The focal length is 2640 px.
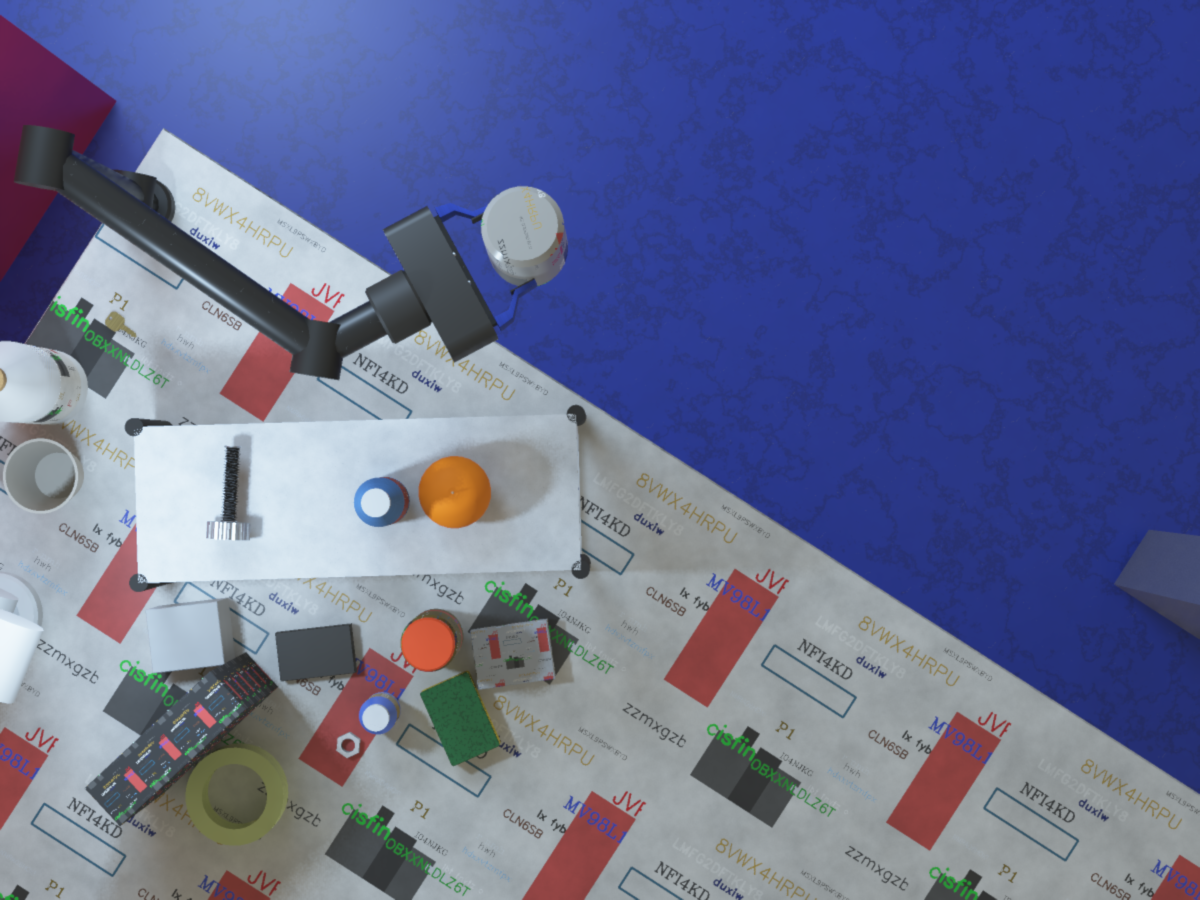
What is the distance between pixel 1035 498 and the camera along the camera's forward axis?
3.975 m

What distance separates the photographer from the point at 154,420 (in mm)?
3015

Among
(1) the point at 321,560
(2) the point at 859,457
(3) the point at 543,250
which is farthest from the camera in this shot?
(2) the point at 859,457

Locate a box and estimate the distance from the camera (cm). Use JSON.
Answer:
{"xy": [190, 635], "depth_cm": 302.5}

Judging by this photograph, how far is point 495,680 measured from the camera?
3.090 meters

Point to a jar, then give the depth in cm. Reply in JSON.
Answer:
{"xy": [525, 235], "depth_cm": 268.8}

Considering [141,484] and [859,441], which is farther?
[859,441]

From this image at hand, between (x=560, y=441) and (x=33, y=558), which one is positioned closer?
(x=560, y=441)

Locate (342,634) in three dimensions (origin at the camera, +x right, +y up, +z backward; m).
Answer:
(-0.301, -0.216, -3.091)

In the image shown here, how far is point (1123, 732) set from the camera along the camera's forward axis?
3974mm

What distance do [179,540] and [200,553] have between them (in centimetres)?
2.7

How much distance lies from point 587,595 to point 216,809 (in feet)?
1.658

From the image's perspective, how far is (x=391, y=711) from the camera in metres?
3.043

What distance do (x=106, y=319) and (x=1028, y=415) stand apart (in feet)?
4.928

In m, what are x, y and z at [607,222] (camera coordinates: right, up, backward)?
(0.011, 0.343, -3.978)

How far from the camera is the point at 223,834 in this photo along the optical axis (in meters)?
3.069

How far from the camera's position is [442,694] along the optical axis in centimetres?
308.5

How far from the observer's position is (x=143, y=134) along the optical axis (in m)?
3.979

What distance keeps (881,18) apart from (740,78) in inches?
9.09
